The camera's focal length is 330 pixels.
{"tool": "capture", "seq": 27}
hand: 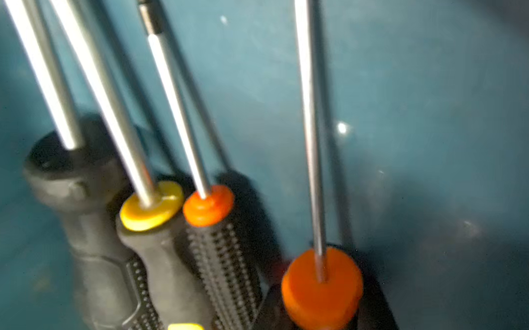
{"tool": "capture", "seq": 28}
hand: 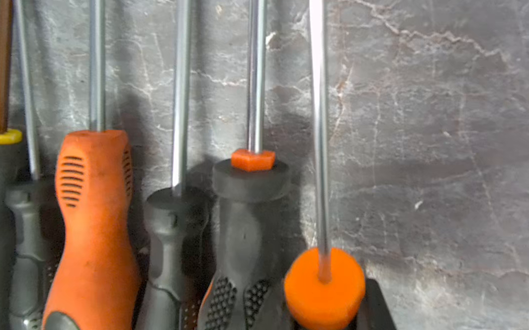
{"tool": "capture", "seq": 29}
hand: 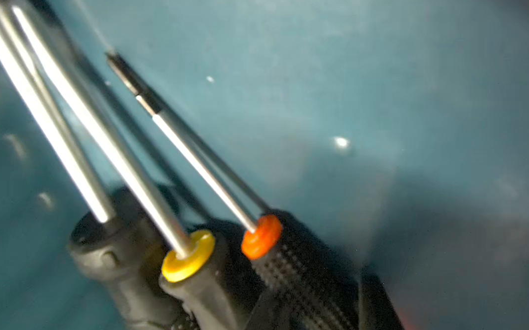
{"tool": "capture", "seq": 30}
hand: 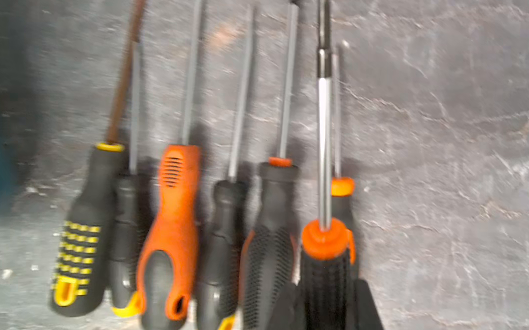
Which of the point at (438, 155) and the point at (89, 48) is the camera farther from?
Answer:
The point at (89, 48).
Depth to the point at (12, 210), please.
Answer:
25.4 cm.
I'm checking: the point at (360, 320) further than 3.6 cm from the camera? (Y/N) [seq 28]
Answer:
Y.
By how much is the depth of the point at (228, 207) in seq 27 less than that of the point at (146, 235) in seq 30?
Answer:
13.6 cm.
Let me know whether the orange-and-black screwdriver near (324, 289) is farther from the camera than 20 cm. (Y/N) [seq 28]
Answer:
N.
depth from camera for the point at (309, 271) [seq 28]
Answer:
8.7 cm.
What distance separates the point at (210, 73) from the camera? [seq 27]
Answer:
7.2 cm.
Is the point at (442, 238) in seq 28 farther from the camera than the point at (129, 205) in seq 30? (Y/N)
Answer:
N.
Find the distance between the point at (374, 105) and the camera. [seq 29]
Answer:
5.9 cm.
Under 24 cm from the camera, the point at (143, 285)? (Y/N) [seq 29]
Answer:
Y.
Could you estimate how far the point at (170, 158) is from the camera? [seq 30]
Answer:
20.6 cm.
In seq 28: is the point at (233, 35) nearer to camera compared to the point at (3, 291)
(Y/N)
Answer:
Y.
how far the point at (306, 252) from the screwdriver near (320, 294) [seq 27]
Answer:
1.0 cm.
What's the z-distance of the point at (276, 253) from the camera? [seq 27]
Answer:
10.2 cm.
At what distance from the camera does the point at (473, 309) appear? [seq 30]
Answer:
20.1 cm.
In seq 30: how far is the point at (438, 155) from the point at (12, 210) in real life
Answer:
27.7 cm.
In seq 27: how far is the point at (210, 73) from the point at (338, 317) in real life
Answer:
6.0 cm.
